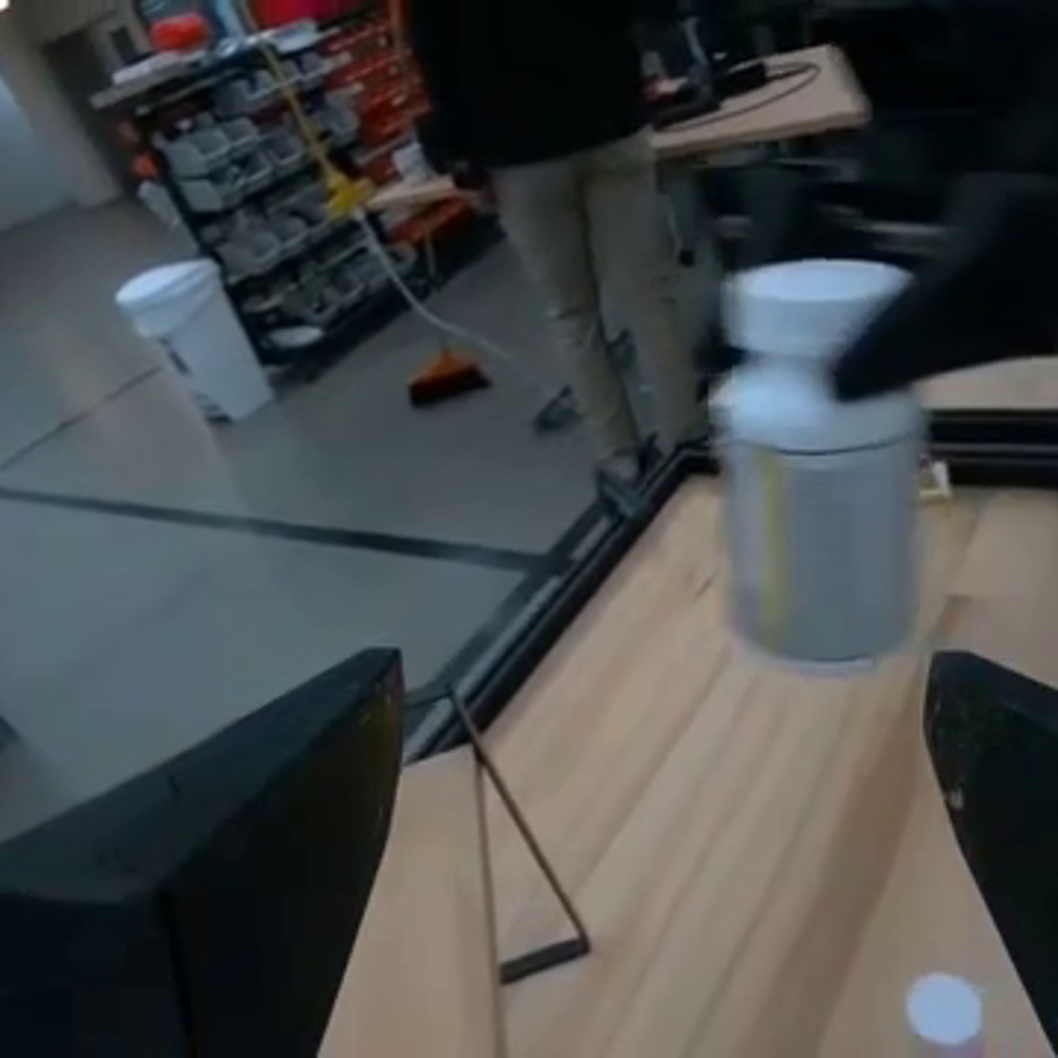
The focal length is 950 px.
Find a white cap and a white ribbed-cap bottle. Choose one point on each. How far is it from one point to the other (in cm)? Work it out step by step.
White cap: pixel (803, 307), depth ≈ 27.1 cm
White ribbed-cap bottle: pixel (815, 454), depth ≈ 28.1 cm
Offset across the image ≈ 4.1 cm
Depth offset = 28.1 - 27.1 = 1.0 cm
Total distance = √(offset across the image² + depth offset²) = √(4.1² + 1.0²) = 4.2 cm
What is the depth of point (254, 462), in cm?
347.6
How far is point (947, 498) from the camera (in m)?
0.67
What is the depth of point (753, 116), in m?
2.14
